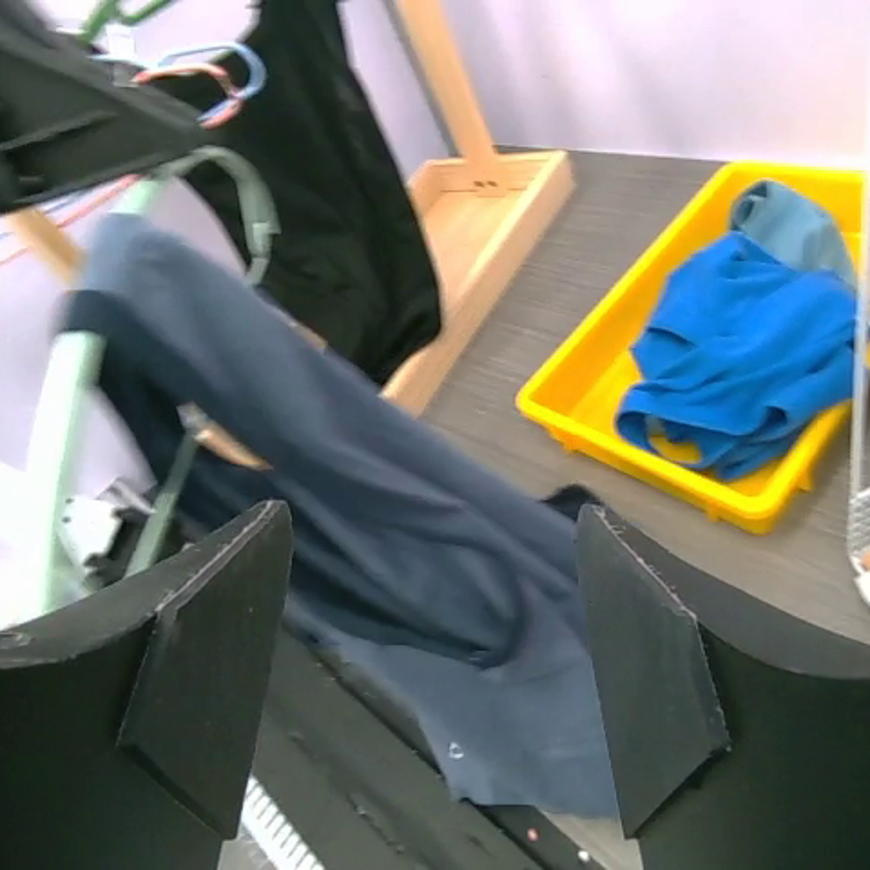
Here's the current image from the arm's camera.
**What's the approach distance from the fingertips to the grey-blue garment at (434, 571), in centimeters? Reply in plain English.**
8.9 centimetres forward.

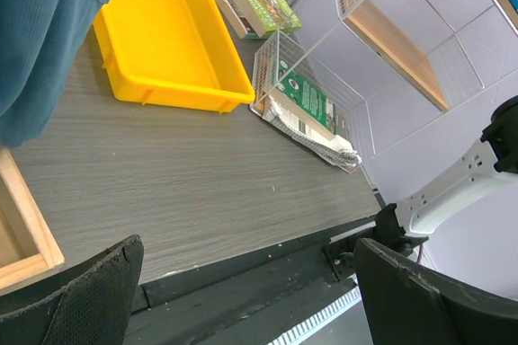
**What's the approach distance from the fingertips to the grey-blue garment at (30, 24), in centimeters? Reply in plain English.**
13.9 centimetres forward.

